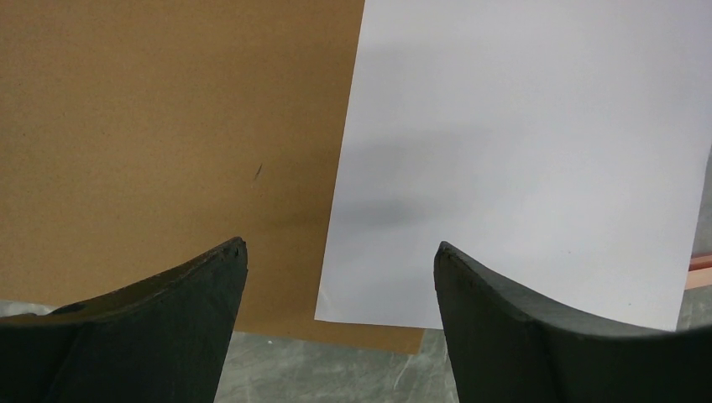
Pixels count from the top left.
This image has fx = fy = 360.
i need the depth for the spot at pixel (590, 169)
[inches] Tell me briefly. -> I'd estimate 11.2 in.
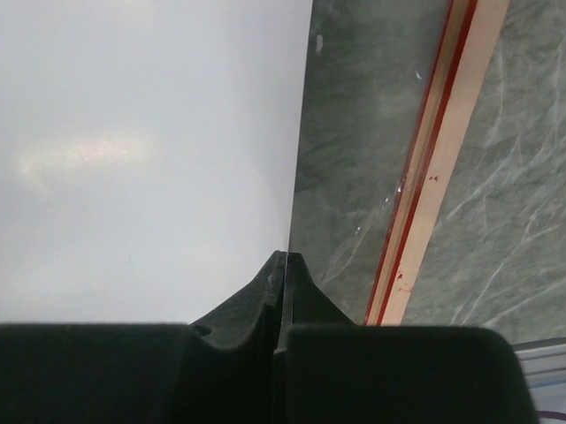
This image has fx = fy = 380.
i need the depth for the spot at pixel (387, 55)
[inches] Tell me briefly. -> I'd estimate 7.6 in.
